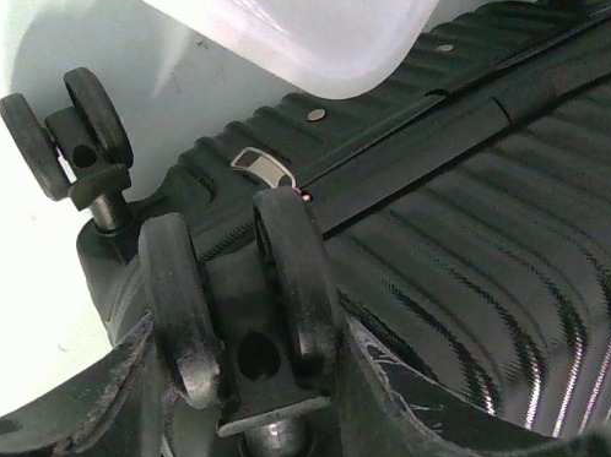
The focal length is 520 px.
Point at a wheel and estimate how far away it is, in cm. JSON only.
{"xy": [91, 99], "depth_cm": 22.8}
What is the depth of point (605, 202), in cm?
20.9
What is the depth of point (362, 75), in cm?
21.1
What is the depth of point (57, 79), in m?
0.265
